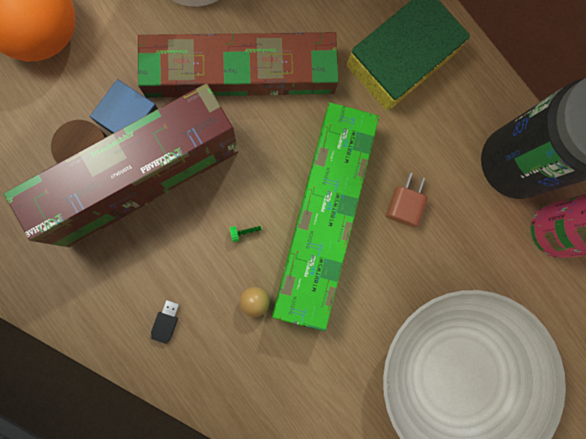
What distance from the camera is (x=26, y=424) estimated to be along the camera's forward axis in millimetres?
280

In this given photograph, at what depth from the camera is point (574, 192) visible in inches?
21.20

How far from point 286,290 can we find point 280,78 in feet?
0.624

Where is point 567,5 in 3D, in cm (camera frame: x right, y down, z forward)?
(34.3, -26.8, 69.2)

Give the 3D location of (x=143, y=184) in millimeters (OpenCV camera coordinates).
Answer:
(-120, -29, 447)

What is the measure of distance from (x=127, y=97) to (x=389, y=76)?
23.9 centimetres

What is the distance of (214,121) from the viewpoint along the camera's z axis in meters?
0.437

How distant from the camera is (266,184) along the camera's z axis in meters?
0.523

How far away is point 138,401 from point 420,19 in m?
0.426

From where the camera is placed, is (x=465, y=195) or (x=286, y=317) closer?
(x=286, y=317)

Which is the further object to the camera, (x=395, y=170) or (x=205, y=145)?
(x=395, y=170)

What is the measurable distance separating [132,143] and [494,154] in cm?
31.5

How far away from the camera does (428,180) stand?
532 millimetres

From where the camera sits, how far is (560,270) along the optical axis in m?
0.529

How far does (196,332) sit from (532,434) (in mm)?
309

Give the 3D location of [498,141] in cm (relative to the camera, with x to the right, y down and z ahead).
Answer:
(18.4, -7.0, 49.4)

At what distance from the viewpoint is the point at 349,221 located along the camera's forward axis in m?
0.485

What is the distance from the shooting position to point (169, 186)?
0.501 metres

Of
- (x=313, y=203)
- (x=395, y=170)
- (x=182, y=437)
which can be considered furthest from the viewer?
(x=395, y=170)

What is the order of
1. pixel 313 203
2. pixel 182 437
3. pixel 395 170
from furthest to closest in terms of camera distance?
pixel 395 170, pixel 313 203, pixel 182 437

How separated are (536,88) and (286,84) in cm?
51.7

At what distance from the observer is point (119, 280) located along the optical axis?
50.6cm

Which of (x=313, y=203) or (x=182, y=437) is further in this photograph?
(x=313, y=203)
